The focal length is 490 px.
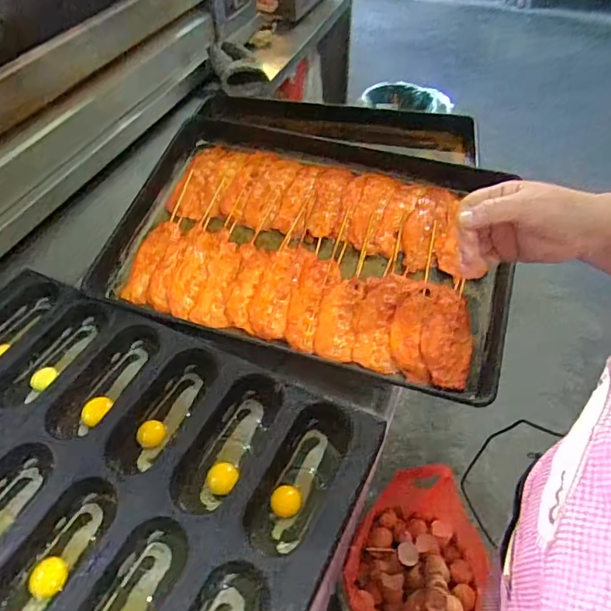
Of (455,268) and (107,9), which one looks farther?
(107,9)

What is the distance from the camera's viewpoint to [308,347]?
70.9 cm

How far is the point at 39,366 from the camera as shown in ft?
2.241

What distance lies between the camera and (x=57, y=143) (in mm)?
1005

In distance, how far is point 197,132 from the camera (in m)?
1.004

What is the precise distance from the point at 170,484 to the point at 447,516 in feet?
2.215

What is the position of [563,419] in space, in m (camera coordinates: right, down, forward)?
(0.775, 0.344, 1.477)

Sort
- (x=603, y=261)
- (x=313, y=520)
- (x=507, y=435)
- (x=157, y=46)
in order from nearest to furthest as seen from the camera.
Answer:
1. (x=603, y=261)
2. (x=313, y=520)
3. (x=157, y=46)
4. (x=507, y=435)

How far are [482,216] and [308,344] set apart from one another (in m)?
0.353

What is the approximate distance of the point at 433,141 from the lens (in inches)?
43.51

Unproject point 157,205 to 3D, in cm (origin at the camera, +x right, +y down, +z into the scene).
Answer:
(-25.7, -17.5, 85.5)

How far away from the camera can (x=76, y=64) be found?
99.3 centimetres

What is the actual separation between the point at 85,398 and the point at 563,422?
136.8 cm

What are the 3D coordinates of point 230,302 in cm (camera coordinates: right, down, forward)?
(-11.4, -0.4, 75.2)

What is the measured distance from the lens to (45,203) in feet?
3.426

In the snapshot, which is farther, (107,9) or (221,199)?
(107,9)

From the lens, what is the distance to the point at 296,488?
56.9 centimetres

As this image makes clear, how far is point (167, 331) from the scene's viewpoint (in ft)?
2.287

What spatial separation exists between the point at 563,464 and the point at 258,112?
0.954 meters

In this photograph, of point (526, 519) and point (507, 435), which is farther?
point (507, 435)

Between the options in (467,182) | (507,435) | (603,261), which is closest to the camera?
(603,261)

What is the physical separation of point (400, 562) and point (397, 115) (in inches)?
36.14

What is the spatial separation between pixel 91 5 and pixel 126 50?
0.110 meters
